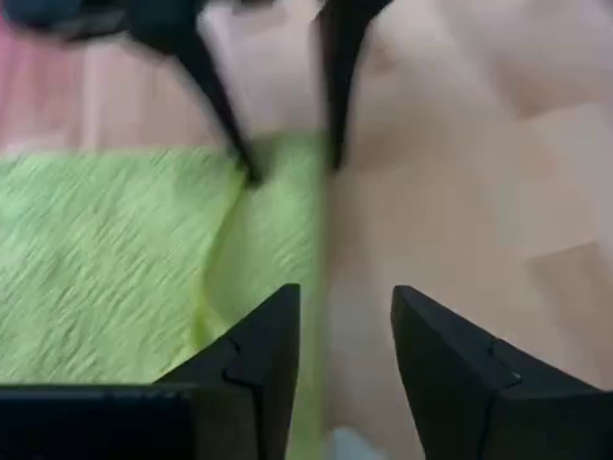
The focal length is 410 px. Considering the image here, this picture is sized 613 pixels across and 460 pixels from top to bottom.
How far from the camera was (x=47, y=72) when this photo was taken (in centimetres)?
24.6

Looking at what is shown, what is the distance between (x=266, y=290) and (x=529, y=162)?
0.133 meters

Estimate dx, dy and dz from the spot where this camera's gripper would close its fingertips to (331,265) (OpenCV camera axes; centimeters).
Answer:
(-0.3, -0.6, 5.6)

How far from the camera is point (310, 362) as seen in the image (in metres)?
0.143

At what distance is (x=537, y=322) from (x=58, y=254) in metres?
0.193

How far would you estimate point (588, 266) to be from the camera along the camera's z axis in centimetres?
15.8

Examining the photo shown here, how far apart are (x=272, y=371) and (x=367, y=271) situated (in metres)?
0.102

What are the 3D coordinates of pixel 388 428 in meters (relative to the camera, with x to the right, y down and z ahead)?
(0.027, 0.064, 0.132)

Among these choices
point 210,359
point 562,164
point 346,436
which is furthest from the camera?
point 562,164

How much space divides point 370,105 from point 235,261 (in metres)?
0.107

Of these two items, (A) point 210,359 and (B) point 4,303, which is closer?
(A) point 210,359

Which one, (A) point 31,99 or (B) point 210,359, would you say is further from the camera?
(A) point 31,99

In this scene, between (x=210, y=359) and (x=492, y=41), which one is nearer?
(x=210, y=359)

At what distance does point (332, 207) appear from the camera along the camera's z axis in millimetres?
179

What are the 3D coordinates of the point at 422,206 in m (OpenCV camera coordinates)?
(0.050, -0.010, 0.178)

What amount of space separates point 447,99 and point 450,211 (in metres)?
0.070

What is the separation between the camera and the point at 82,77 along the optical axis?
24.1 cm

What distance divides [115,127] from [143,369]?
0.427ft

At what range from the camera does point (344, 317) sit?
0.153 metres

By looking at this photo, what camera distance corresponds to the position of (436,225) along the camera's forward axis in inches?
6.78

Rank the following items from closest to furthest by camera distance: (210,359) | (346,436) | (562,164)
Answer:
1. (210,359)
2. (346,436)
3. (562,164)

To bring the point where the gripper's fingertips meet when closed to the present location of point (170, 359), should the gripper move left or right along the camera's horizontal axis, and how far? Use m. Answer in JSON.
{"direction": "left", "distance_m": 0.061}

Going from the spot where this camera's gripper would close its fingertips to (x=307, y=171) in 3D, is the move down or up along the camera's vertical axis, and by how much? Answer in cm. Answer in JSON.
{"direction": "up", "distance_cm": 4.6}

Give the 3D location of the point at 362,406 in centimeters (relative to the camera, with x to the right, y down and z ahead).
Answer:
(1.8, 5.9, 13.6)

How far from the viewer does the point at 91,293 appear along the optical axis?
0.542 feet

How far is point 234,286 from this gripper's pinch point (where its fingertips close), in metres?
0.066

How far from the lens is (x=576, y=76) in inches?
8.45
